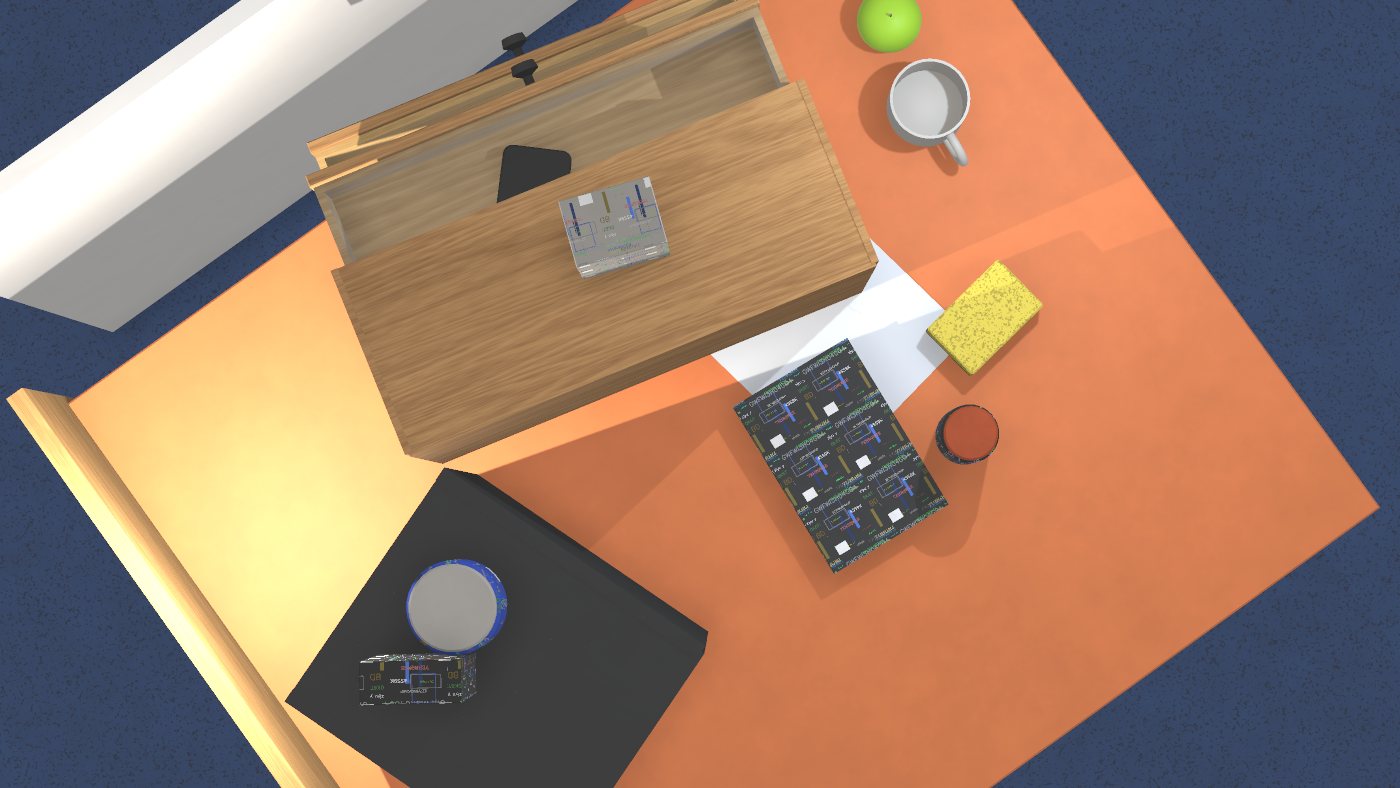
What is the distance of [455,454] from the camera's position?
3734 mm

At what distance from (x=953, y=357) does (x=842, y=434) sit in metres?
0.147

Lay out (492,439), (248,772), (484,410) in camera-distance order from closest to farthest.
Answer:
(484,410) < (492,439) < (248,772)

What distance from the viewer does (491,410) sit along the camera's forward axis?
342.8 centimetres

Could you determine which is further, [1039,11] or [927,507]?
[1039,11]

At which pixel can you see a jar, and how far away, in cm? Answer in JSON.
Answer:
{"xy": [967, 434], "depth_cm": 370.1}

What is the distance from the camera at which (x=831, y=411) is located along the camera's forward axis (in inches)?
149.23

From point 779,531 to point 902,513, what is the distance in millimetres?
137

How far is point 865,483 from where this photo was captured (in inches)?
149.10

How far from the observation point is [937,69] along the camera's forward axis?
3809 millimetres

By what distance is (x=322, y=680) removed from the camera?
132.58 inches

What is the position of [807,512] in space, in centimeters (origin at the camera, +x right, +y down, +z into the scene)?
(11.6, 12.8, 378.6)

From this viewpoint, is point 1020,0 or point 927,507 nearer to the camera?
point 927,507

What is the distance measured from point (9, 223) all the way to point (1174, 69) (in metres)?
1.765

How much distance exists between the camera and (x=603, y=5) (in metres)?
4.793

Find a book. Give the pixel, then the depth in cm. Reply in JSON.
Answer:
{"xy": [840, 455], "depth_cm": 378.8}

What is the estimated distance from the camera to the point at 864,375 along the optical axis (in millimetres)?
3792

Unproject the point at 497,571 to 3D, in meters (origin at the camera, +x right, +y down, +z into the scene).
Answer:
(-0.195, 0.171, 3.370)

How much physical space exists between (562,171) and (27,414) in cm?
61.3
